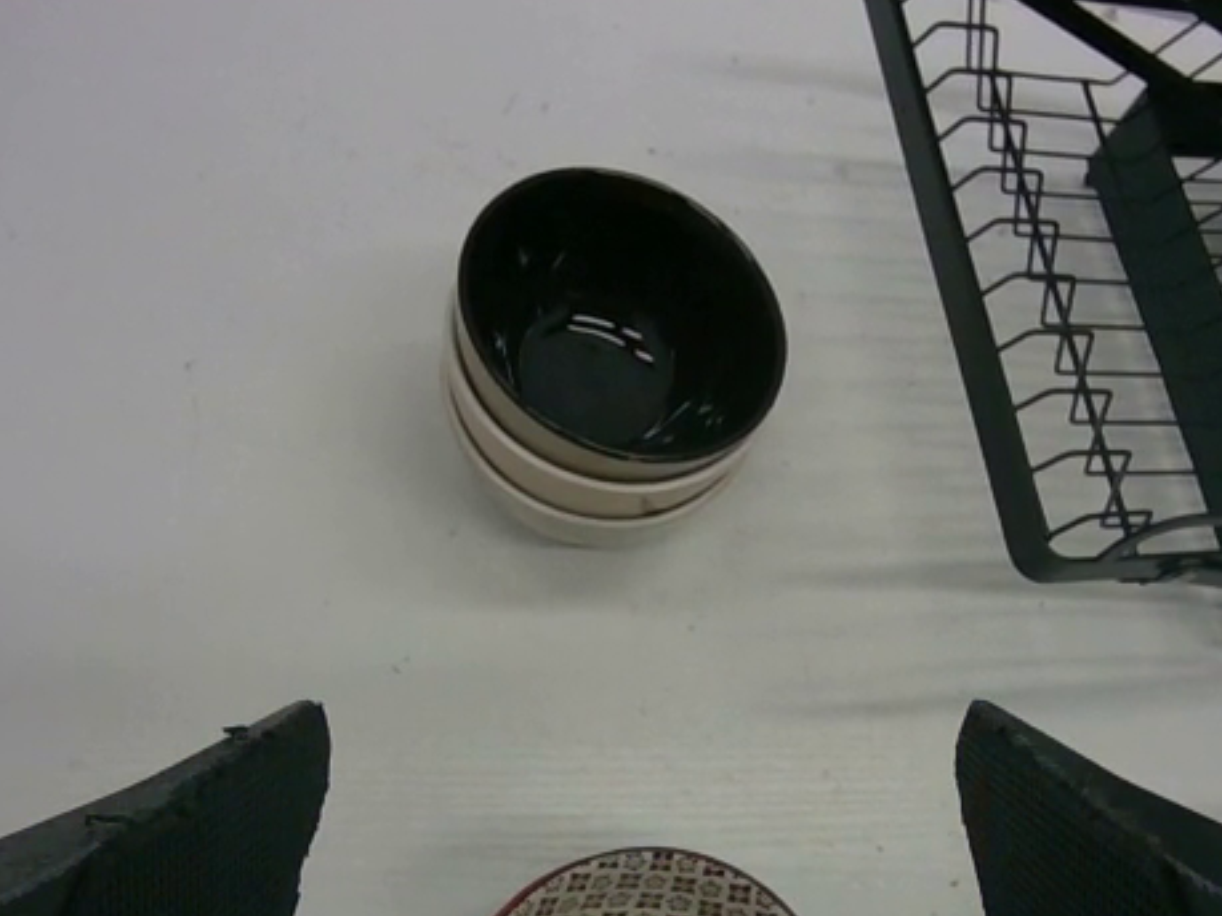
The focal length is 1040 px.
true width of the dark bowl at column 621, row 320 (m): 0.113
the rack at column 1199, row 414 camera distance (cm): 47.5
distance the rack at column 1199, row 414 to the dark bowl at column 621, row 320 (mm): 275
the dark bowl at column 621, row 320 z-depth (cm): 38.8
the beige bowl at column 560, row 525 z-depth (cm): 37.0
